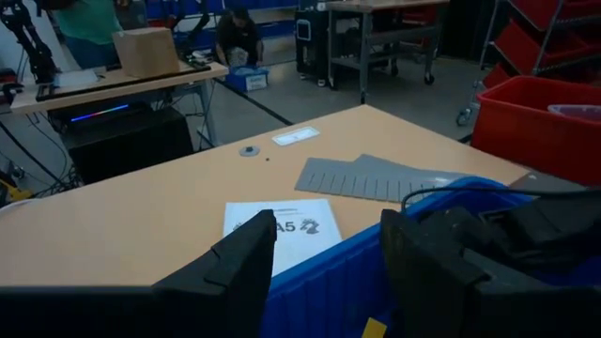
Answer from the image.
Question: Is the blue bin at (332, 292) leftward or rightward of the gripper?
Answer: right

Question: Along the approach direction, how far must the gripper still advance to reach the blue bin at (332, 292)? [meters] Digits only.
Answer: 0.235

